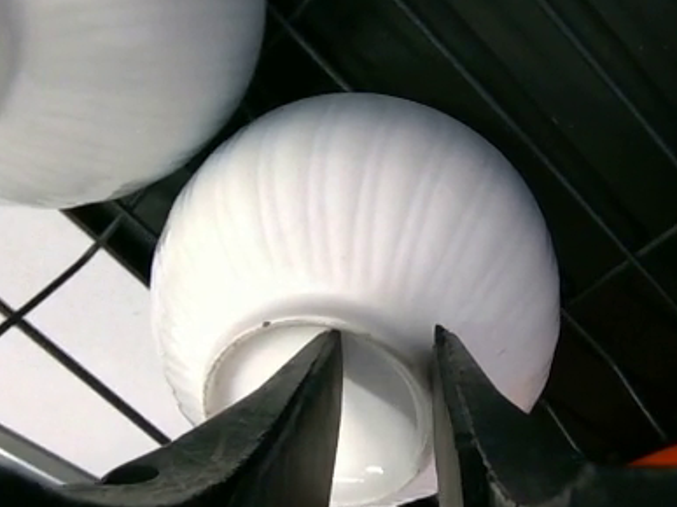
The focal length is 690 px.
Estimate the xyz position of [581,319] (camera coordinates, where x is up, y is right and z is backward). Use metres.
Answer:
(-0.022, 0.081, -0.222)

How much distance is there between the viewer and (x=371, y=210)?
0.500 feet

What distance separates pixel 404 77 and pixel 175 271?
8.9cm

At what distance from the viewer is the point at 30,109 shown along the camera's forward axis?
145mm

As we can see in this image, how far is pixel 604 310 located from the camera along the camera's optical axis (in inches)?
8.57

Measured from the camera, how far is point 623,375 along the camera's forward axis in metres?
0.23

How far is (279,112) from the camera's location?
0.18 m

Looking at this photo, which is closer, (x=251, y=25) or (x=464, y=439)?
(x=464, y=439)

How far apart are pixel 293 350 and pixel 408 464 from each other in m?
0.04

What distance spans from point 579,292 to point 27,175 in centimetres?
16.2

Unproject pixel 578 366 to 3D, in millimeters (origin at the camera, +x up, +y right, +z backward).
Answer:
(-39, 82, -229)

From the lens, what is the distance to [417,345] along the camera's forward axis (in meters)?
0.15

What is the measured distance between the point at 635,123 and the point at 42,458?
327 millimetres

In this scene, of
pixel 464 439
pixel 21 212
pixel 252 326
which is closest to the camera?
pixel 464 439

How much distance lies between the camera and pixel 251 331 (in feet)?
0.48

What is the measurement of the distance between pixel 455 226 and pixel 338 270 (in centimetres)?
2.8

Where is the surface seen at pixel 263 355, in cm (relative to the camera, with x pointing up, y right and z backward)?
(-2.2, -1.6, -15.1)

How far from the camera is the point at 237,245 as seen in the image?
0.16 m

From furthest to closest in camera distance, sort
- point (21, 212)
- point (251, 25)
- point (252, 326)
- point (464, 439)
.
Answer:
point (21, 212)
point (251, 25)
point (252, 326)
point (464, 439)

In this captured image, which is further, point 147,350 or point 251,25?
point 147,350

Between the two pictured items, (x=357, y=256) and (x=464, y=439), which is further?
(x=357, y=256)

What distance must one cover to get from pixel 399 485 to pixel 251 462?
8.3 cm

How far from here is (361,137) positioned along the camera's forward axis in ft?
0.53
